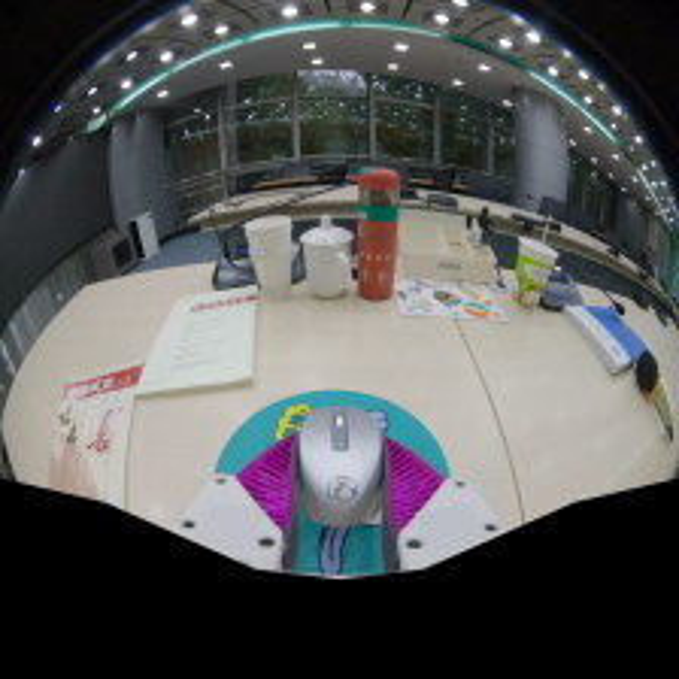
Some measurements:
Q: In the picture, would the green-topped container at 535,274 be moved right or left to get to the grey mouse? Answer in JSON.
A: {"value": "left"}
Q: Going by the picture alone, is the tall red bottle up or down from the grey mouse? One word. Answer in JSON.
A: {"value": "up"}
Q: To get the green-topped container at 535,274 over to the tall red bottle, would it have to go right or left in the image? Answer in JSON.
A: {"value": "left"}
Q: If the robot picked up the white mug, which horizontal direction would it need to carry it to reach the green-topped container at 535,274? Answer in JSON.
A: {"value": "right"}
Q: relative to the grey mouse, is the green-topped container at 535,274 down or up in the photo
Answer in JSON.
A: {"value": "up"}
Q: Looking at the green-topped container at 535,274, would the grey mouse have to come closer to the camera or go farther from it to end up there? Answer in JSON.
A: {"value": "farther"}
